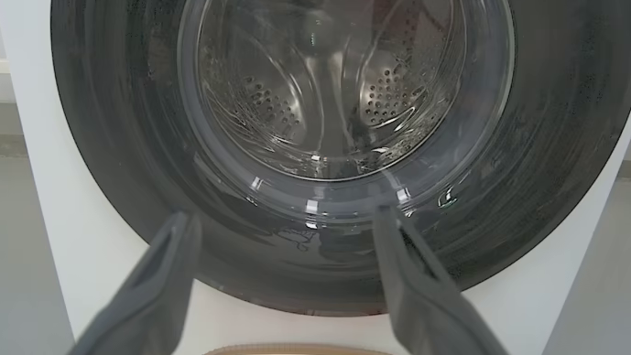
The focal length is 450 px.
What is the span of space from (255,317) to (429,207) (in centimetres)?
23.2

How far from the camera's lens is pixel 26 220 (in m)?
0.918

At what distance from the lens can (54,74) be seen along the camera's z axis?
341mm

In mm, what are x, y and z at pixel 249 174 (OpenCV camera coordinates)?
(-68, -3, 454)

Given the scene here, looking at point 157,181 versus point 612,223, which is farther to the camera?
point 612,223

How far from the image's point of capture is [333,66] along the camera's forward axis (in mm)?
425

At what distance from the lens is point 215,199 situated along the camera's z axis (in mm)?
417

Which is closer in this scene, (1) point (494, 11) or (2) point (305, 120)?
(1) point (494, 11)

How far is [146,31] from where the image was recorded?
1.123 feet

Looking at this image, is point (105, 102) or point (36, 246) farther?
point (36, 246)

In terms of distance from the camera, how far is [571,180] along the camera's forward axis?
40.1cm

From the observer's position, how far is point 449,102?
434mm

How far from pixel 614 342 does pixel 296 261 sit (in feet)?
2.022

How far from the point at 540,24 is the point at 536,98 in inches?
2.45

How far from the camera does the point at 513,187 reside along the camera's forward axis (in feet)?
1.359

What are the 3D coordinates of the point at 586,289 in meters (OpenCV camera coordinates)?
(0.496, 0.206, 0.864)

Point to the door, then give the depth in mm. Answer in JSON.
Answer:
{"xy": [567, 54], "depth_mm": 353}

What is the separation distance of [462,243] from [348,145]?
0.473 feet
